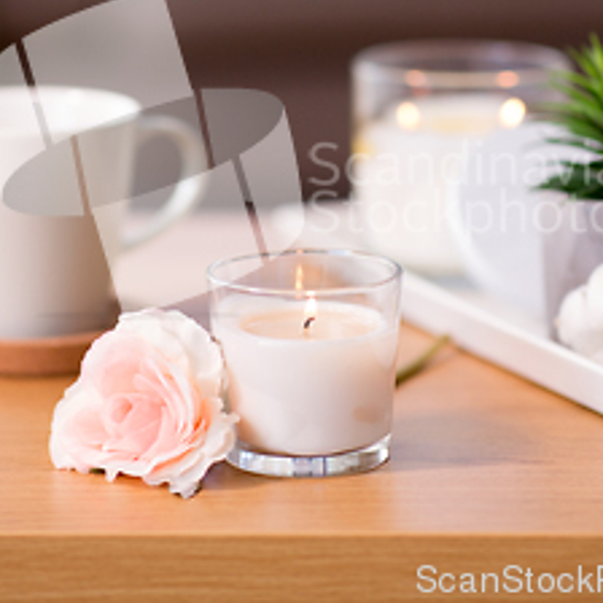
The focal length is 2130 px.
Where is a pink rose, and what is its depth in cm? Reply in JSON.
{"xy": [146, 405], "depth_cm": 70.4}
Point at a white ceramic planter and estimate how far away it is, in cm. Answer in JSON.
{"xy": [572, 230], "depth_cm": 78.9}
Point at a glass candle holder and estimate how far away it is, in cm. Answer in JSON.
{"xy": [434, 133], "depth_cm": 92.8}
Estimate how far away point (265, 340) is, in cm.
70.1
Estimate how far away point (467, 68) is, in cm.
94.7
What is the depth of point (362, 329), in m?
0.71
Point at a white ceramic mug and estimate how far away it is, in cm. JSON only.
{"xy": [33, 246], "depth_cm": 80.0}
